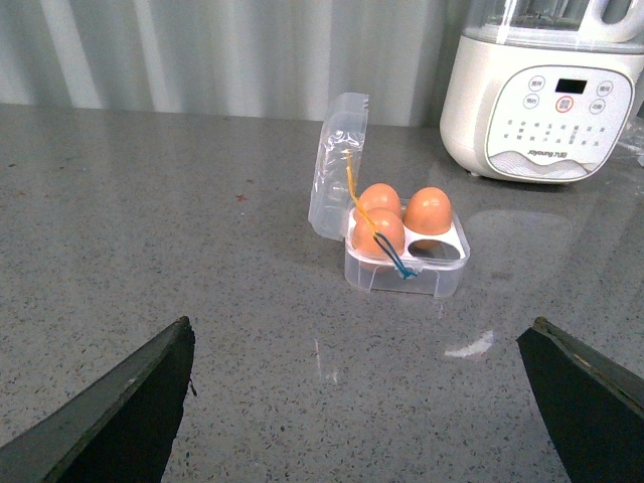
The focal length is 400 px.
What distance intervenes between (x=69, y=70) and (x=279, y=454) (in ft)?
2.587

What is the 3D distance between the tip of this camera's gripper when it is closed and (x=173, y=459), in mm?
163

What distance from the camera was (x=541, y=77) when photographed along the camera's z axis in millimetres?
442

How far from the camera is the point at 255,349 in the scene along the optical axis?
273 millimetres

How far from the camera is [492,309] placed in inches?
12.63

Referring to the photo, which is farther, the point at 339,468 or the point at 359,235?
the point at 359,235

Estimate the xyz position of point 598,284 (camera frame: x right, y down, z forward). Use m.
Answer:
(0.249, 0.033, 0.358)

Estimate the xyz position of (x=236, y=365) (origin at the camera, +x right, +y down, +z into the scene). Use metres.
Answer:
(-0.055, 0.077, 0.261)

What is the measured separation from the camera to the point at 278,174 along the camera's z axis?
1.726 feet

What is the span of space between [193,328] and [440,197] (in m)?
0.229

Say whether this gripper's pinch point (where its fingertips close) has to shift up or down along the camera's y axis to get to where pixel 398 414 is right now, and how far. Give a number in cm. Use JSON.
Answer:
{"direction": "down", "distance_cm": 7.7}

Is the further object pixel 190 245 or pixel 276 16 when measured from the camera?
pixel 276 16

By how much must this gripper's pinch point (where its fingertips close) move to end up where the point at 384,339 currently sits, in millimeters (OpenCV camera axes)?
(36, 44, 185)

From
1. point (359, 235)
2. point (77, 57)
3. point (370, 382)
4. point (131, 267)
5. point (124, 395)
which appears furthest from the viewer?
point (77, 57)

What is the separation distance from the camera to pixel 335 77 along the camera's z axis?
71.4 centimetres

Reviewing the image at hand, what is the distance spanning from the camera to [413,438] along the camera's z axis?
0.224 m

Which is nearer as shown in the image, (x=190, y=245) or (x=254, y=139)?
(x=190, y=245)

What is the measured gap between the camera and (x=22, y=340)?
0.883 feet

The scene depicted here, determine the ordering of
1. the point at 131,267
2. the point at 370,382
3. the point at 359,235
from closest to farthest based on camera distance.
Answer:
1. the point at 370,382
2. the point at 359,235
3. the point at 131,267

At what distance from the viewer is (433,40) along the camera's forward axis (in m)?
0.678

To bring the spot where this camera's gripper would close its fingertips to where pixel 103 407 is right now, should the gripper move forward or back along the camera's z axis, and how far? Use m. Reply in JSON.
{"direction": "back", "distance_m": 0.034}

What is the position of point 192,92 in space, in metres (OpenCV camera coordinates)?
(-0.236, -0.285, 0.732)

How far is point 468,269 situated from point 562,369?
29.3 centimetres

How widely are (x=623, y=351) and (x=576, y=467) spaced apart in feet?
0.868

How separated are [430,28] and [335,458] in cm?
68.3

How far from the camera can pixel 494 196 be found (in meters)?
0.502

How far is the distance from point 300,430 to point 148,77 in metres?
0.708
